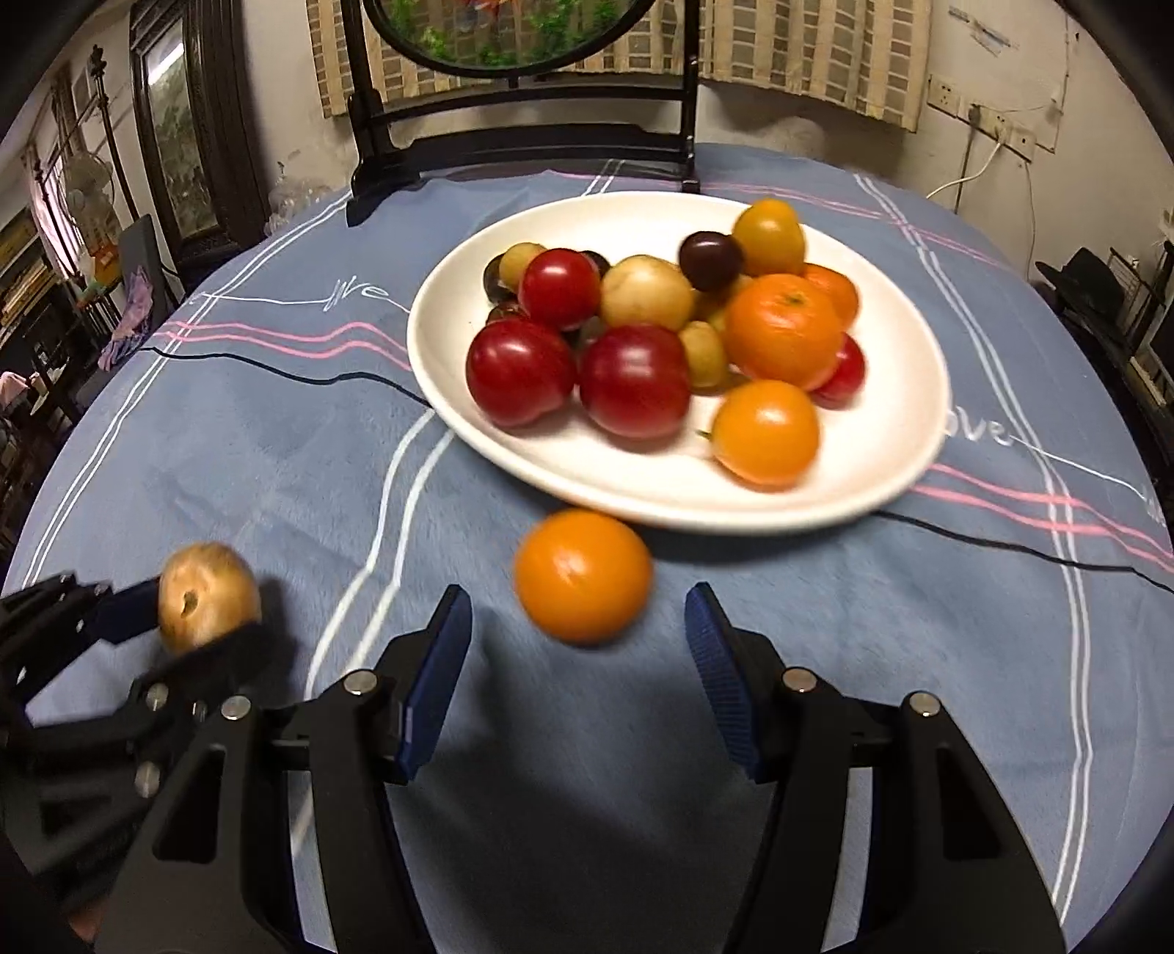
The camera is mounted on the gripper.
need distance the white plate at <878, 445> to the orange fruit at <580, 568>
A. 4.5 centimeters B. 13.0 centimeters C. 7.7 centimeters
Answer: B. 13.0 centimeters
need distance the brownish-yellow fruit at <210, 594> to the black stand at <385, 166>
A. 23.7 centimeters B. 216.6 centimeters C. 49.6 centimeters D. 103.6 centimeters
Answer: C. 49.6 centimeters
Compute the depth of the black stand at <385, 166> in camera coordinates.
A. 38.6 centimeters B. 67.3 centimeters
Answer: A. 38.6 centimeters
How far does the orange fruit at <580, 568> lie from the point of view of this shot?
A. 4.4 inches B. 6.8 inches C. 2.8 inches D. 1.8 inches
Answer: A. 4.4 inches
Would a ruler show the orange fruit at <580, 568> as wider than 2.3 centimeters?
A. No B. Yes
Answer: B. Yes
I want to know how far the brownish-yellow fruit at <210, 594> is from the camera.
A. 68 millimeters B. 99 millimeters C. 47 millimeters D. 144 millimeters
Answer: B. 99 millimeters
